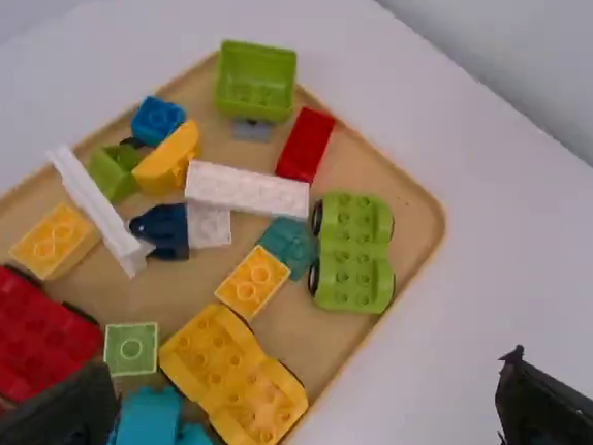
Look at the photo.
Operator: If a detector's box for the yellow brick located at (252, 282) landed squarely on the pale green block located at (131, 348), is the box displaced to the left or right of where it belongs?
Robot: left
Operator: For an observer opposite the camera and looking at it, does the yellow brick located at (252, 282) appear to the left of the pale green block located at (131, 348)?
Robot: yes
